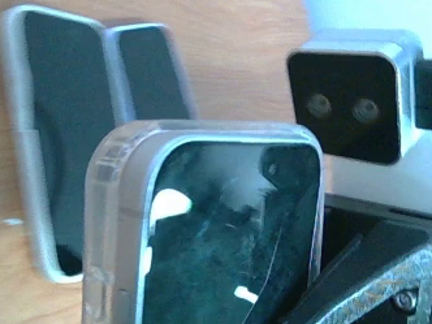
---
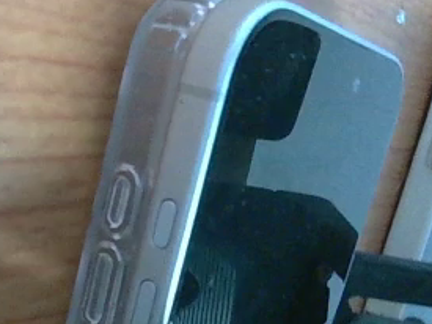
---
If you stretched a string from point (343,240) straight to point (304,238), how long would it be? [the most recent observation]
Approximately 18 millimeters.
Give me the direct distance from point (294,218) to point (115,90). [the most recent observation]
Approximately 38 millimeters.
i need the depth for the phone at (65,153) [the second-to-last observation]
Approximately 281 millimeters.
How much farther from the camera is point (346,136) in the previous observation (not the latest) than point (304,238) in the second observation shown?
66 millimeters.
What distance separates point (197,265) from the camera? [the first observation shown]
Approximately 115 millimeters.
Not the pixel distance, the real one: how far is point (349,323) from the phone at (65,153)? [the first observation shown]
Approximately 195 millimeters.
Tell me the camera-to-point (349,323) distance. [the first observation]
Approximately 134 millimeters.
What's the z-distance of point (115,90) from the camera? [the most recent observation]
Approximately 97 millimeters.
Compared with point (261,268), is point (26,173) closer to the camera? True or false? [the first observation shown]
False.
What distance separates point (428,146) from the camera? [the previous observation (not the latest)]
Approximately 180 millimeters.
